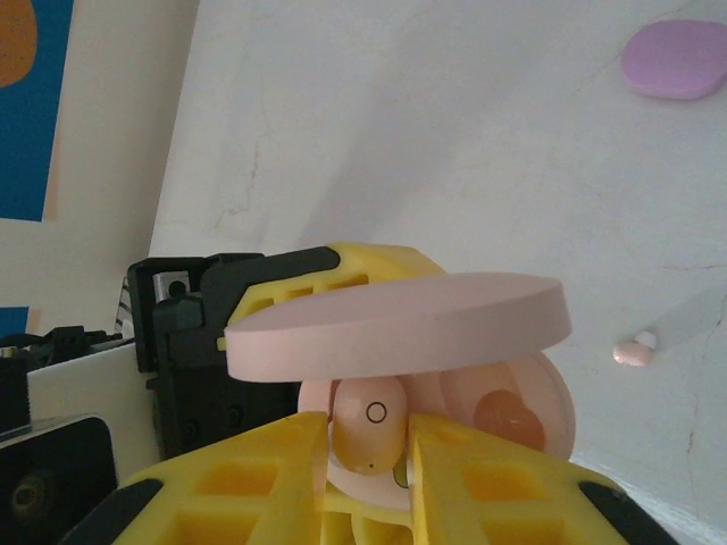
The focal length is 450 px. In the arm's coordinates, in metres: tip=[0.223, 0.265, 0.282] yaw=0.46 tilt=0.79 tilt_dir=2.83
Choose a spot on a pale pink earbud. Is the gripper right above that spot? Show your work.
Pale pink earbud: at (369, 426)
Going straight down, the gripper lands at: (367, 432)
Offset right in the image ≈ 0.005 m
Offset up in the image ≈ 0.003 m
Image right, in the arm's axes = (cos(yaw), sin(yaw)) = (cos(0.46), sin(0.46)) = (0.896, 0.444)
Image up, in the arm's axes = (-sin(yaw), cos(yaw)) = (-0.444, 0.896)
Move = offset right × image right + offset up × image up = 0.005 × (0.896, 0.444) + 0.003 × (-0.444, 0.896) = (0.003, 0.005) m
New position = tip + move = (0.223, 0.265) + (0.003, 0.005) = (0.226, 0.270) m
Distance to move = √(0.003² + 0.005²) = 0.006 m
Lined up (within 0.02 m)? 0.006 < 0.02, so yes
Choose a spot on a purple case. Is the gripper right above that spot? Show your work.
Purple case: at (675, 59)
Going straight down, the gripper lands at: (367, 432)
Offset right in the image ≈ 0.053 m
Offset up in the image ≈ 0.172 m
Image right, in the arm's axes = (cos(yaw), sin(yaw)) = (cos(0.46), sin(0.46)) = (0.896, 0.444)
Image up, in the arm's axes = (-sin(yaw), cos(yaw)) = (-0.444, 0.896)
Move = offset right × image right + offset up × image up = 0.053 × (0.896, 0.444) + 0.172 × (-0.444, 0.896) = (-0.029, 0.178) m
New position = tip + move = (0.223, 0.265) + (-0.029, 0.178) = (0.194, 0.443) m
Distance to move = √((-0.029)² + 0.178²) = 0.180 m
Lined up (within 0.02 m)? 0.180 ≥ 0.02, so no
